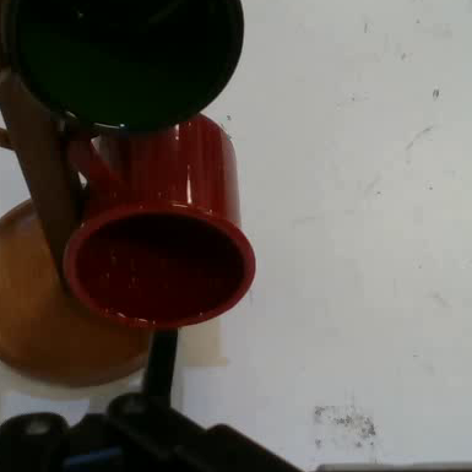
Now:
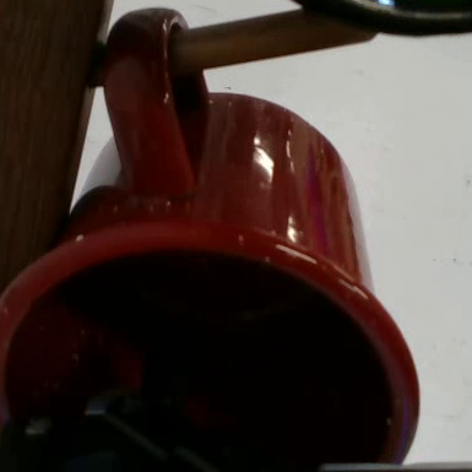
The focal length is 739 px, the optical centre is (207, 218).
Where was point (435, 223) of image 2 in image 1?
[339, 74]
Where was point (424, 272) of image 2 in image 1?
[331, 117]
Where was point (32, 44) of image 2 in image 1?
[32, 149]
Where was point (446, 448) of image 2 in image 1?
[345, 230]
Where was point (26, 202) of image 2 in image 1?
[59, 204]
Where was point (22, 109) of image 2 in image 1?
[40, 172]
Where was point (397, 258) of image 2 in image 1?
[312, 113]
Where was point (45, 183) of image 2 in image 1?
[63, 194]
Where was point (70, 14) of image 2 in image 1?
[42, 134]
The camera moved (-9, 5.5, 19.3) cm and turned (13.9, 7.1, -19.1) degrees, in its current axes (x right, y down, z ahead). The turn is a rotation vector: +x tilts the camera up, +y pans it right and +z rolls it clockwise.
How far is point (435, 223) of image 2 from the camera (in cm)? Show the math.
Match in image 1: (339, 74)
Lens distortion: small
Corrected for the turn = (339, 74) rotated by (-13.9, -7.1, 19.1) degrees = (256, 288)
Disparity in x = 256 − 435 = -179 px
Pixels from centre = 256 − 207 = 49 px
Depth = (focal length × move right − pixels from centre × move ahead) ÷ disparity = (739 × (-9) − 49 × 19.3) ÷ (-179) = (-6651 − 945.7) ÷ (-179) = -7596.7 ÷ (-179) = 42.4 cm
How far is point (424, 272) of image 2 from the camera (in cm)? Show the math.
Match in image 1: (331, 117)
Lens distortion: small
Corrected for the turn = (331, 117) rotated by (-13.9, -7.1, 19.1) degrees = (236, 325)
Disparity in x = 236 − 424 = -188 px
Pixels from centre = 236 − 207 = 29 px
Depth = (focal length × move right − pixels from centre × move ahead) ÷ disparity = (739 × (-9) − 29 × 19.3) ÷ (-188) = (-6651 − 559.7) ÷ (-188) = -7210.7 ÷ (-188) = 38.4 cm
